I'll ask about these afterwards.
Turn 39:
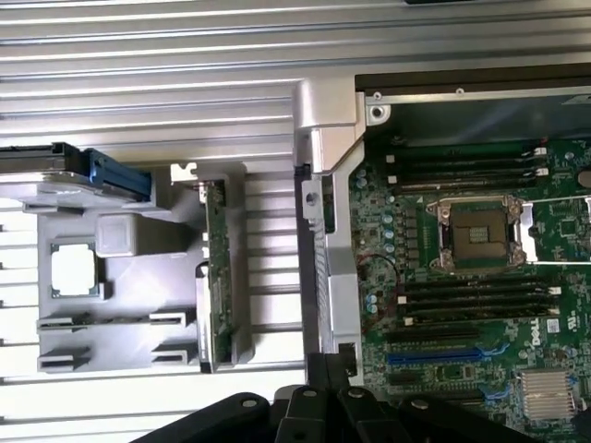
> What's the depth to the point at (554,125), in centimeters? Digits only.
30.9
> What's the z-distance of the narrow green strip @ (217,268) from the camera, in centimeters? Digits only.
31.5
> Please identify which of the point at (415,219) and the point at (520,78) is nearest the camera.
point at (520,78)
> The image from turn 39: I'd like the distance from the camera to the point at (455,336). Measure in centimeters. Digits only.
35.5
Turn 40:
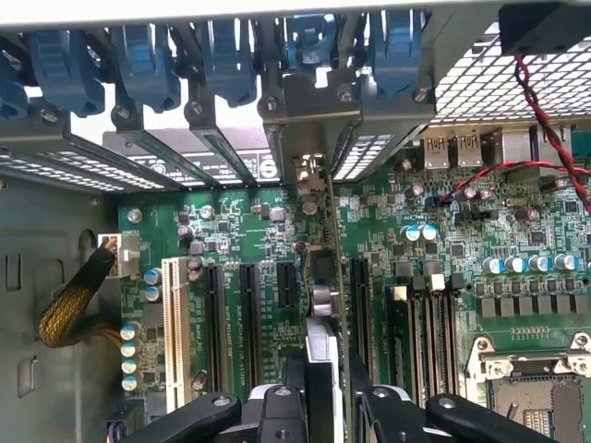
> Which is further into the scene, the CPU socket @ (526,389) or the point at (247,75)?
CPU socket @ (526,389)
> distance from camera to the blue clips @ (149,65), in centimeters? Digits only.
8.6
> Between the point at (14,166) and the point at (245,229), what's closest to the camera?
point at (14,166)
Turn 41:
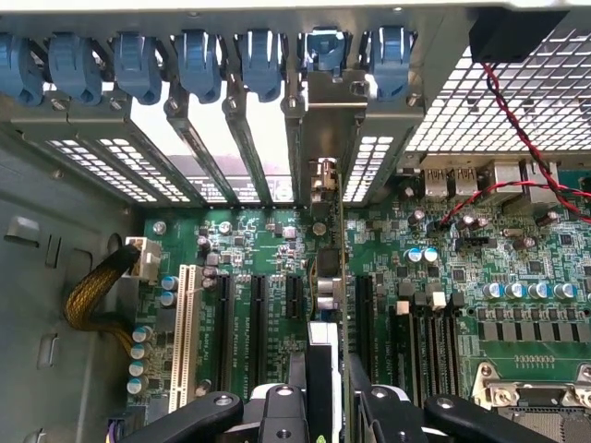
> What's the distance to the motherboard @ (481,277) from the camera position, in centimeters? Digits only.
21.6
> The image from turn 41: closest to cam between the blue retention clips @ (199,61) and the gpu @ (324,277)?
blue retention clips
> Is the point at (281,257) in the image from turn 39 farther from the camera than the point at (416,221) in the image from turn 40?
yes
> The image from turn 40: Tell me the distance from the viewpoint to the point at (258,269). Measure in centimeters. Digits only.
20.4
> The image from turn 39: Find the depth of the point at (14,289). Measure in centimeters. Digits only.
38.2
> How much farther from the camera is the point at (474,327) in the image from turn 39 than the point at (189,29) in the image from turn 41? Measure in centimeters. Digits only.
24.5
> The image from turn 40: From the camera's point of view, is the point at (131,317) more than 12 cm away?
yes
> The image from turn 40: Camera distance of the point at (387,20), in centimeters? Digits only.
8.3
